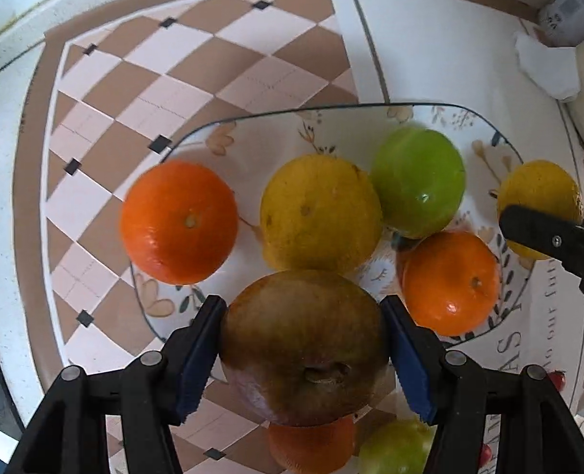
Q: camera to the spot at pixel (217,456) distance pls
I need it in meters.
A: Looks like 0.180 m.
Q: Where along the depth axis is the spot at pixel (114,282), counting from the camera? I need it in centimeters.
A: It's roughly 18.1 cm from the lens.
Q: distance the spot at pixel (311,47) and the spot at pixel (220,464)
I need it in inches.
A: That's roughly 13.2 in.
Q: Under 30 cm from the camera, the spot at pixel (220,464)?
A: Yep.
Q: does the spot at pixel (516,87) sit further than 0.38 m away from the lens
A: Nope.
